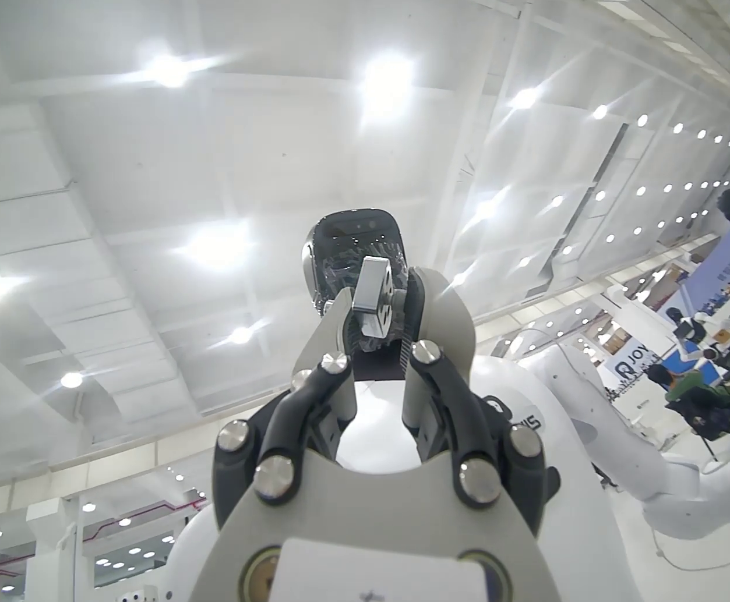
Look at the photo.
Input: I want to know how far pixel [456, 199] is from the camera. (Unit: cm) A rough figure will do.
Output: about 375 centimeters
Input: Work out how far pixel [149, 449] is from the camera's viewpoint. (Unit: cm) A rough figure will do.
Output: about 396 centimeters
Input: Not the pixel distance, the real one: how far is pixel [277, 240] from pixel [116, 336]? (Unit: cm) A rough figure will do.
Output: about 239 centimeters
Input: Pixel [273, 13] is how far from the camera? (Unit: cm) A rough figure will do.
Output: about 222 centimeters
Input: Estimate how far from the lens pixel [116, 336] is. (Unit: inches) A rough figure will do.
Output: about 135 inches
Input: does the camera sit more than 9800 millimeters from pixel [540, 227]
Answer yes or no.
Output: no
